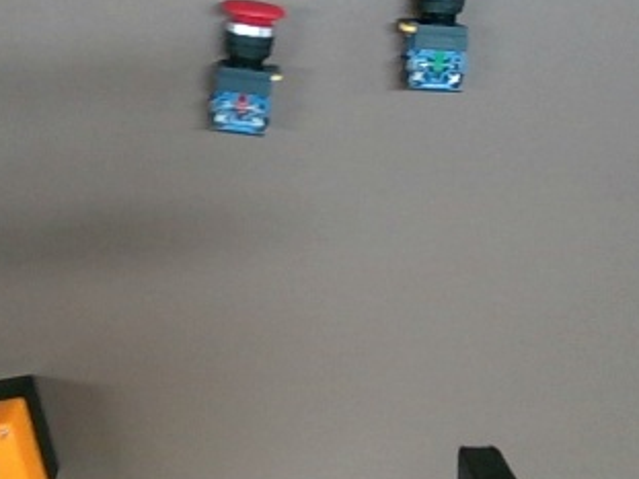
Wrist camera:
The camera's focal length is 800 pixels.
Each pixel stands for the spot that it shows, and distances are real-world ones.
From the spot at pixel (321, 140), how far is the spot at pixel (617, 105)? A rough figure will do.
195 millimetres
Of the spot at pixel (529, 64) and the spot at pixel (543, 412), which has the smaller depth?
the spot at pixel (529, 64)
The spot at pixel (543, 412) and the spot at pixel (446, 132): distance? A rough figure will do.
222 millimetres
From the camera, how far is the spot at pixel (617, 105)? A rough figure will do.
522 millimetres
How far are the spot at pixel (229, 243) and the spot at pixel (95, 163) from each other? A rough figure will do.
101 millimetres
